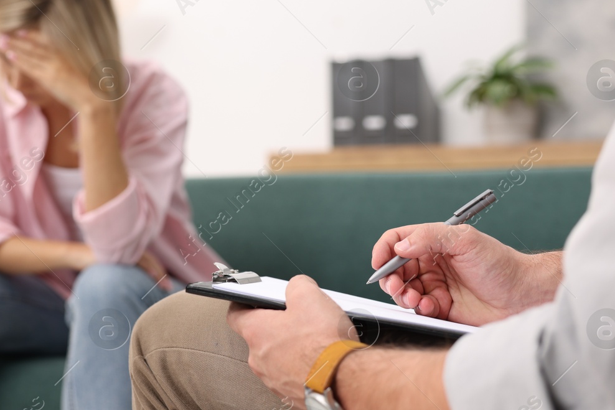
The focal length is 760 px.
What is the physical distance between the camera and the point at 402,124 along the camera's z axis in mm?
2514

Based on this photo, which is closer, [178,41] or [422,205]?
[422,205]

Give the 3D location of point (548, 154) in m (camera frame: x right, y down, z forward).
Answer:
(0.72, -0.15, 2.36)

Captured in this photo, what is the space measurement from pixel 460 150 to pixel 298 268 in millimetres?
1009

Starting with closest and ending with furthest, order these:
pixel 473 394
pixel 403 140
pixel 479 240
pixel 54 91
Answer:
pixel 473 394 < pixel 479 240 < pixel 54 91 < pixel 403 140

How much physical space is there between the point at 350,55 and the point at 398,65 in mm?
439

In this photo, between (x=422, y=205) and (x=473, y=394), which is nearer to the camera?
(x=473, y=394)

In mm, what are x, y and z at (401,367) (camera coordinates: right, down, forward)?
(63, 110, 522)

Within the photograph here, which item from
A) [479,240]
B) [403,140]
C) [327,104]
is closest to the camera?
[479,240]

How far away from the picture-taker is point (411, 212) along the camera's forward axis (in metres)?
1.47

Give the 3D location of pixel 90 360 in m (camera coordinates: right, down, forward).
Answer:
(-0.32, 0.23, 1.10)

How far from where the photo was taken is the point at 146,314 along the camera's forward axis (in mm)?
761

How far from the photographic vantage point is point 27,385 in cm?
120

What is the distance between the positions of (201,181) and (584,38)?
158 cm

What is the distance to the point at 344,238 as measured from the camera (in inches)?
60.1

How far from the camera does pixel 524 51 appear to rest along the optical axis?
8.97 feet

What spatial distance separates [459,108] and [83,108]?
179 centimetres

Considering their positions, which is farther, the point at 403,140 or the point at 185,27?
the point at 185,27

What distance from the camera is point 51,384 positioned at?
47.0 inches

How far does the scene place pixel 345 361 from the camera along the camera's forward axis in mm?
546

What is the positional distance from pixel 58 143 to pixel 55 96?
0.31 ft

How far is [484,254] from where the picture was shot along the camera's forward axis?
783 millimetres

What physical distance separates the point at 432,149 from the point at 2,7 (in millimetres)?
1420
